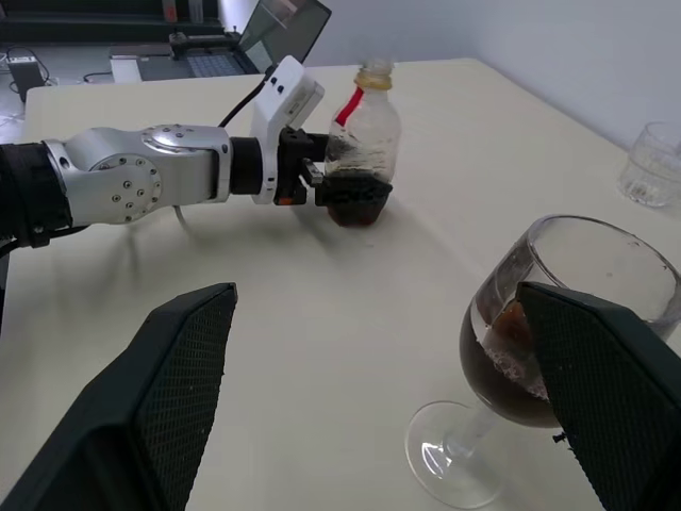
Estimate the distance between the camera and the spot at column 472, row 322. Report lengths in cm. Round it. Just the number. 18
Can you tell me which is farther away, the spot at column 570, row 317 or the spot at column 110, row 268? spot at column 110, row 268
Can you tell if the spot at column 437, row 444 is more than 67 cm away from the camera? no
Any idea how far the spot at column 410, row 443 is from the spot at column 110, row 268? Report lengths in cm. Round it. Just the number. 27
